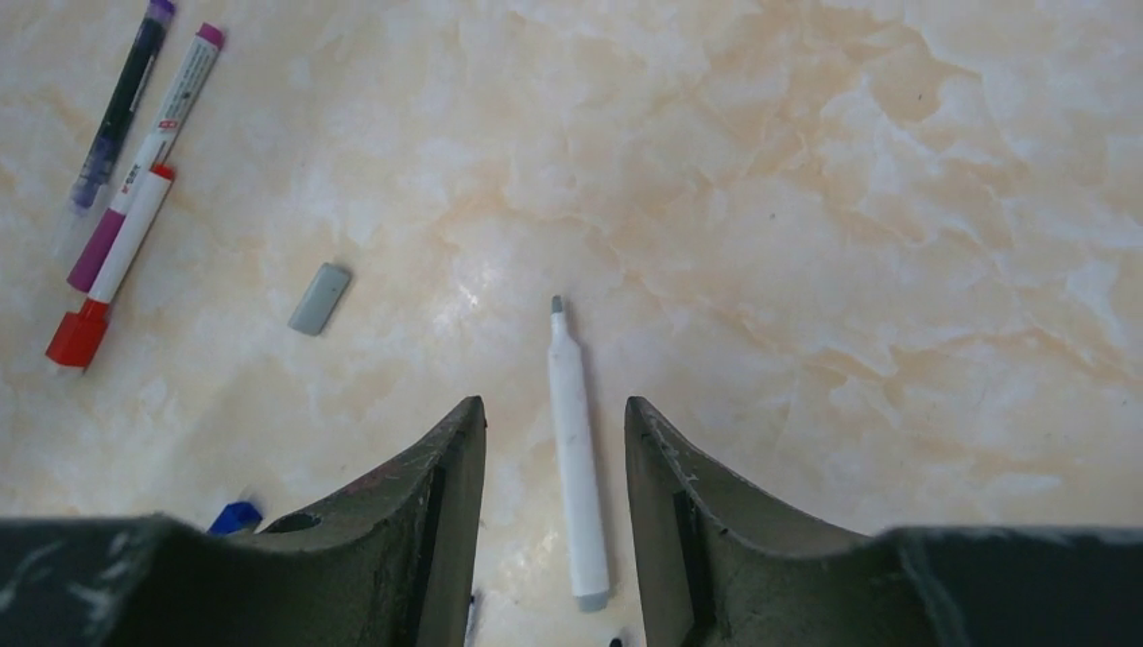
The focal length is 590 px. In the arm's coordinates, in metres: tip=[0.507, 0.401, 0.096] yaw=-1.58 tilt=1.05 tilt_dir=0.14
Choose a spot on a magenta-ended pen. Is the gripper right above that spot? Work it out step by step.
Magenta-ended pen: at (188, 81)
Going straight down, the gripper lands at: (605, 413)
Gap right in the image ≈ -0.198 m
Gap up in the image ≈ 0.155 m
Image right, in the arm's axes = (cos(yaw), sin(yaw)) = (cos(-1.58), sin(-1.58)) = (-0.009, -1.000)
Image up, in the arm's axes = (-sin(yaw), cos(yaw)) = (1.000, -0.009)
Move = gap right × image right + gap up × image up = -0.198 × (-0.009, -1.000) + 0.155 × (1.000, -0.009) = (0.157, 0.197) m
Goal = tip + move = (0.507, 0.401) + (0.157, 0.197) = (0.664, 0.598) m
Distance to move = √(0.157² + 0.197²) = 0.252 m
Lined up (within 0.02 m)? 0.252 ≥ 0.02, so no
